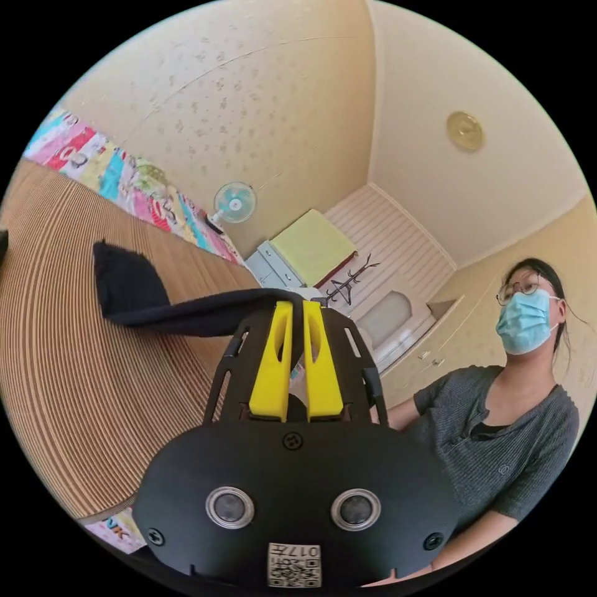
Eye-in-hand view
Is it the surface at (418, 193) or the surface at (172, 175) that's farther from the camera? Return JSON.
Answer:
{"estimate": "surface at (418, 193)"}
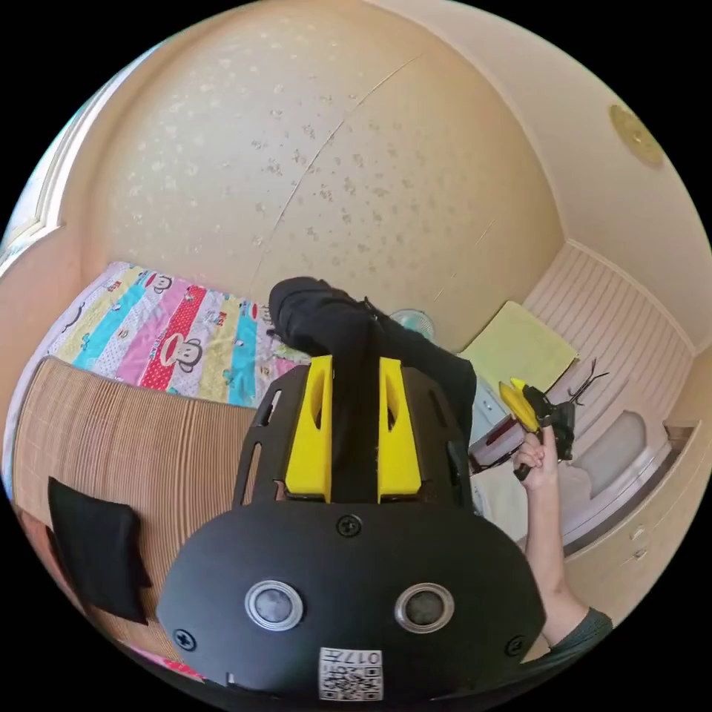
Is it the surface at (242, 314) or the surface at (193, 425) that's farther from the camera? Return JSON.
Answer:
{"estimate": "surface at (242, 314)"}
